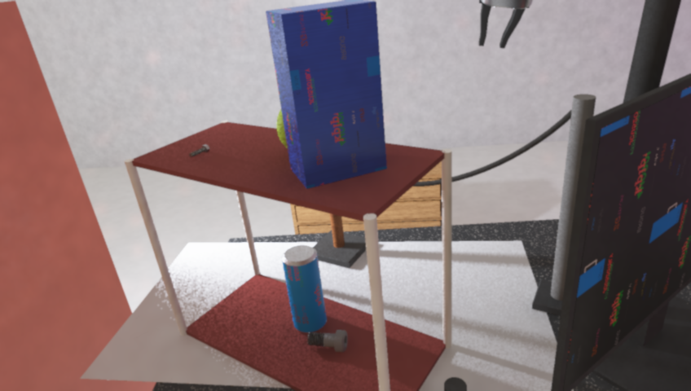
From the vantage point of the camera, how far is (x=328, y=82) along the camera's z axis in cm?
47.2

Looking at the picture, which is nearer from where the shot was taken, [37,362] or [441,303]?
[441,303]

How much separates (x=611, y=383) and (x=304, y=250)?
0.444 metres

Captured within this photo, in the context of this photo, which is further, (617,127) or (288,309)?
(288,309)

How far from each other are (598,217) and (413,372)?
0.348m

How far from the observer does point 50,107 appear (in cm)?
93.3

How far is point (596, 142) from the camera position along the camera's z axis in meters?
0.378

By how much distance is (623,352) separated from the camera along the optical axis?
0.646 meters

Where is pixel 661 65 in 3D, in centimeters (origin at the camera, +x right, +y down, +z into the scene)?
(44.6, -18.4, 67.3)

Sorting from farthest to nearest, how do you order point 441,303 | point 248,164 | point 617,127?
point 441,303 → point 248,164 → point 617,127

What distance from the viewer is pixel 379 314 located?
1.589ft

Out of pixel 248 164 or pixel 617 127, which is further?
pixel 248 164

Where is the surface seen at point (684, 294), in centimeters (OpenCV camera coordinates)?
(53.5, 15.6, 75.0)

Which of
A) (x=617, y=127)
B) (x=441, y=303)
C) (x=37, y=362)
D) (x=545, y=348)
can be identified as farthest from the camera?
(x=37, y=362)

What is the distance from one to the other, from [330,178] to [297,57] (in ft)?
0.435

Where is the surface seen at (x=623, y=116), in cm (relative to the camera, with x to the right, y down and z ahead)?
(22.9, -6.5, 39.1)

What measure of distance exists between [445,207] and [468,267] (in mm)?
314

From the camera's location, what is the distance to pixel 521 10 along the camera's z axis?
2.865 feet

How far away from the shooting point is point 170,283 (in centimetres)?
73.5

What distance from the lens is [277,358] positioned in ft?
2.306

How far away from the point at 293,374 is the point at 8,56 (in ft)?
2.417

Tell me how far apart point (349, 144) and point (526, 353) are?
0.411m

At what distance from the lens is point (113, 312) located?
1099 millimetres
